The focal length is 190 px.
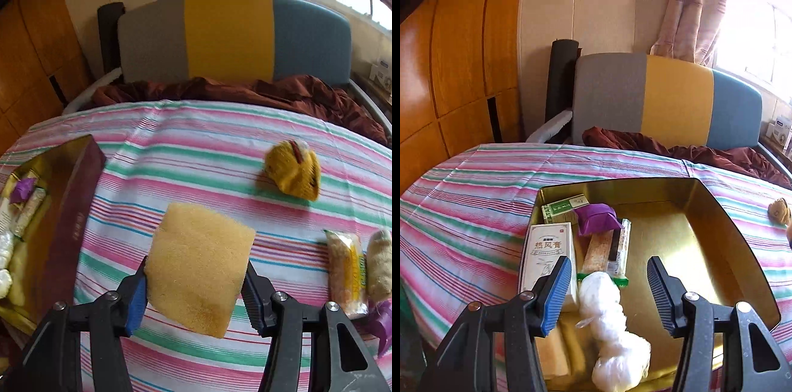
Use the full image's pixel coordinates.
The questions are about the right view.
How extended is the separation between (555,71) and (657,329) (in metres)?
1.183

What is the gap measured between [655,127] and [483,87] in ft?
3.194

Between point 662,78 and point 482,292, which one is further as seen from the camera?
point 662,78

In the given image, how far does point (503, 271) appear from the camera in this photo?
0.216m

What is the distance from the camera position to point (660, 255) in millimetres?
233

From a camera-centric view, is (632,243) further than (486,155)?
No

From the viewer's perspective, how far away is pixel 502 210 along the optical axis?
31.2 centimetres

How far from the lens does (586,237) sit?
25.8 centimetres

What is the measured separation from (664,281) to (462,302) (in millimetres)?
254

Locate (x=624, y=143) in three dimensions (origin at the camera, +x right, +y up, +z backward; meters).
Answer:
(0.086, 0.162, -0.557)

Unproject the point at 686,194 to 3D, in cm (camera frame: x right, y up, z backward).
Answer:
(16.3, 0.4, -30.7)

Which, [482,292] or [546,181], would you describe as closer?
[482,292]

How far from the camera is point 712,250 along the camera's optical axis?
0.755 ft

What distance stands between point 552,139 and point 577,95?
0.339 meters

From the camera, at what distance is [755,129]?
73.3 cm

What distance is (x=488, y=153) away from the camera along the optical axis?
51.9cm

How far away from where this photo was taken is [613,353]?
113 mm
